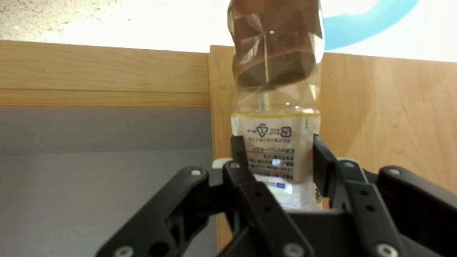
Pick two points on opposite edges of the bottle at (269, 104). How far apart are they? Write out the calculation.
Physical size ≈ 5.3 cm
Endpoints: (234, 104), (317, 104)
Size in the image = 317 - 234 = 83 px
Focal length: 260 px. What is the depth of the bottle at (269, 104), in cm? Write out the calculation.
Depth = focal length × physical size / size in the image = 260 × 5.3 / 83 = 16.6 cm
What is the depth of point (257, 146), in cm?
16.7
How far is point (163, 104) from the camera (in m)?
0.286
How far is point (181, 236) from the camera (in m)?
0.101
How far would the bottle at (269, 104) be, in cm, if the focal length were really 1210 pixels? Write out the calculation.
Depth = focal length × physical size / size in the image = 1210 × 5.3 / 83 = 77.3 cm
